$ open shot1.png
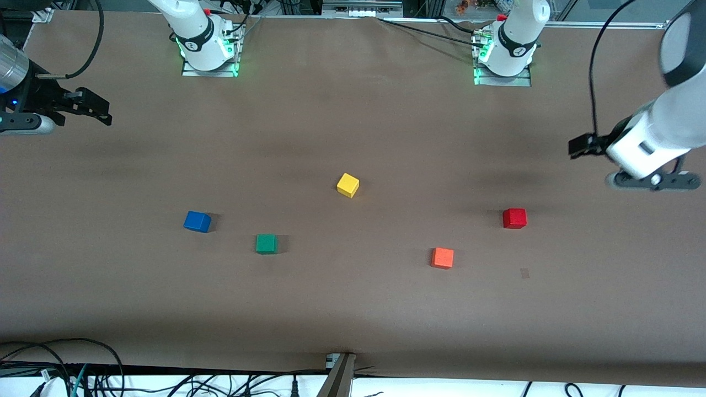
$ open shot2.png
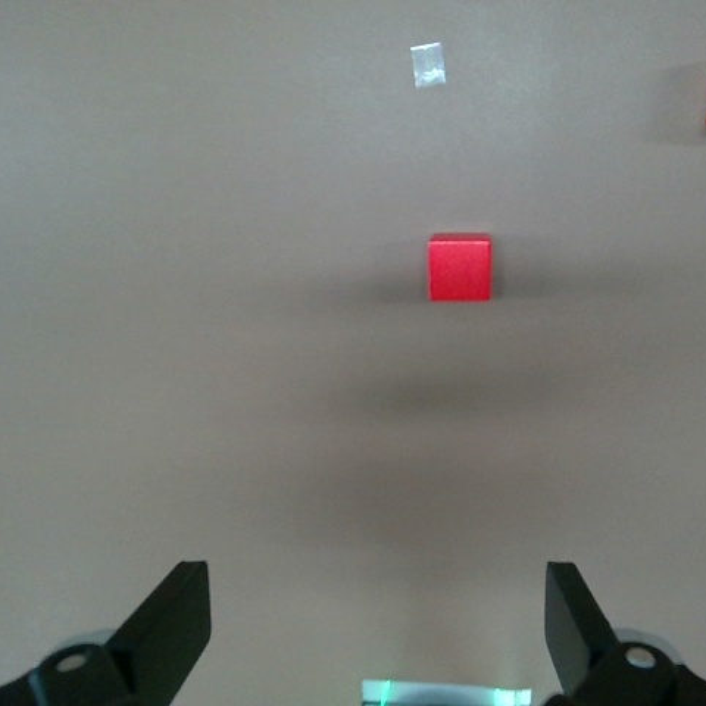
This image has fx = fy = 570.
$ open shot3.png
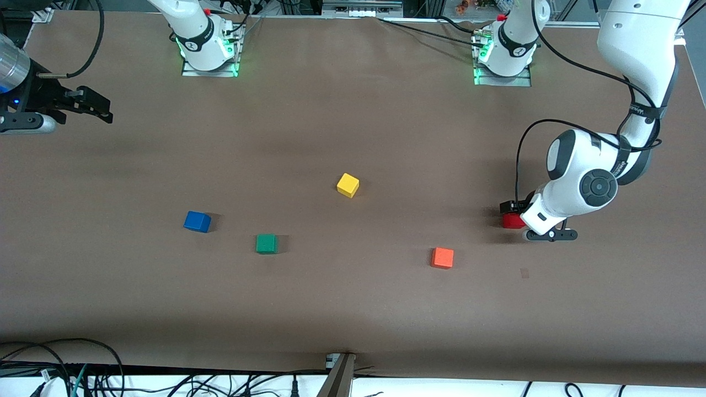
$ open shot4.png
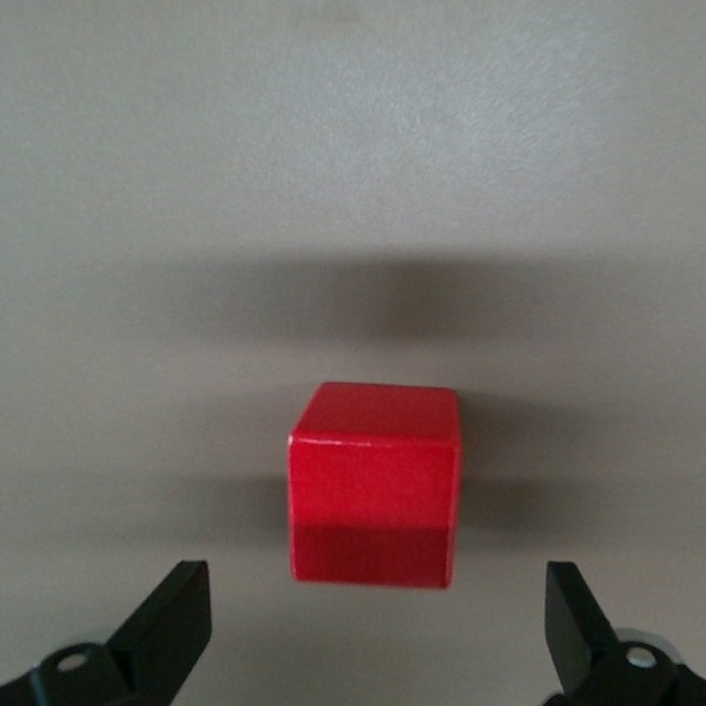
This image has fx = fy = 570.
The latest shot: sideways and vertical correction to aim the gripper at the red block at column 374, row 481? Left: 2 millimeters and up: 26 millimeters
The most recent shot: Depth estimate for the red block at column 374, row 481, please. About 166 millimeters
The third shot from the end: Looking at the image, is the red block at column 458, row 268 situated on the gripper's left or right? Right
